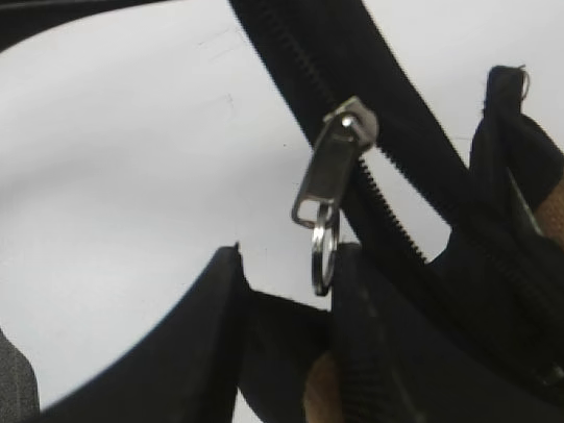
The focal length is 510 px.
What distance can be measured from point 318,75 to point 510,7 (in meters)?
0.344

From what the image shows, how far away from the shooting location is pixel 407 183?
332mm

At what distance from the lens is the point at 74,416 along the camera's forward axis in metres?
0.062

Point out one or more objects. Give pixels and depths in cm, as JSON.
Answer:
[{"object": "slider", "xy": [332, 167], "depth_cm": 10.3}]

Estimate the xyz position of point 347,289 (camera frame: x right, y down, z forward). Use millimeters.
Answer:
(13, 15, 100)

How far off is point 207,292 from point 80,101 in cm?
41.5

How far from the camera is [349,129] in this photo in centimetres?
10.2

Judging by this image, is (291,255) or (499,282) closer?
(499,282)

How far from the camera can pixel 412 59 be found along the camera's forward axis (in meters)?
0.378

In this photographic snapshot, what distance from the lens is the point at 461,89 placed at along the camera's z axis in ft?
1.165

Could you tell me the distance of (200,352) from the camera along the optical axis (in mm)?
78

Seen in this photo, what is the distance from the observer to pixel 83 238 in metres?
0.389

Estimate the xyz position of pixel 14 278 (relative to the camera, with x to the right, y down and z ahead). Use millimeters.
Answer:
(-198, 49, 389)

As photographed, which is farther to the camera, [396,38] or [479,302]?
[396,38]

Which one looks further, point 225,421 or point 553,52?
point 553,52

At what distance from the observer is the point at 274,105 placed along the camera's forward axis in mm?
396

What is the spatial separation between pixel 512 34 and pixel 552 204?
0.281 meters

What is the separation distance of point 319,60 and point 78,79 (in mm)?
433
